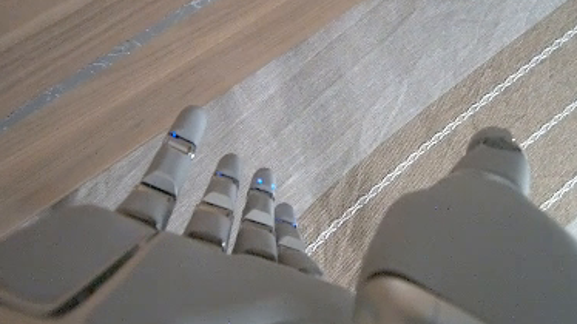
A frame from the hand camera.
**Has the surface at (255, 96) got more than 30 cm of space between it and the camera?**
Yep.

**From the camera's point of view, how much farther is the surface at (343, 87) than the surface at (182, 54)? (in centimeters) Round it. Reply in plain English.**
The gap is 20 cm.

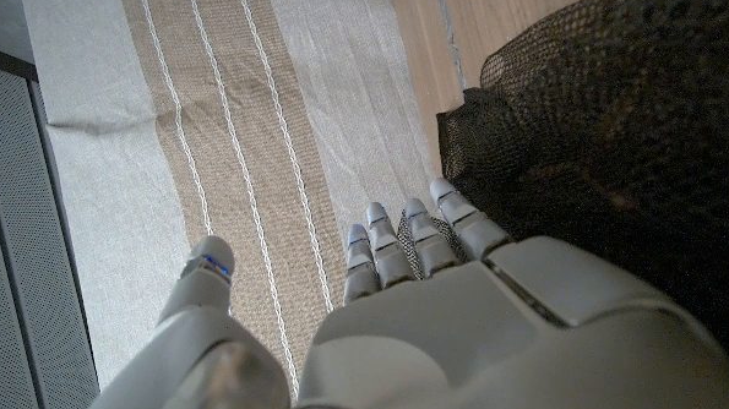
**Has the surface at (49, 336) got more than 200 cm of space between it and the camera?**
Nope.

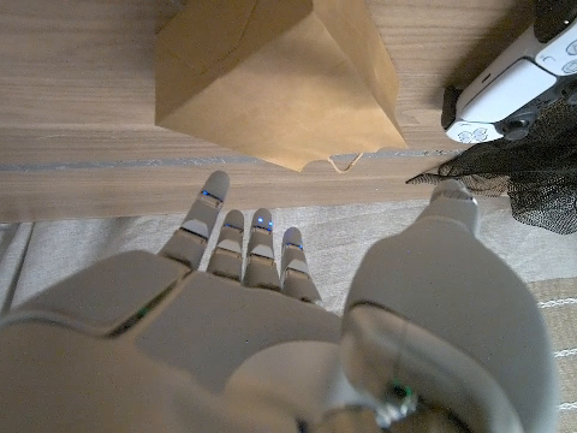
**Has the surface at (534, 279) got more than 38 cm of space between it and the camera?**
Yep.

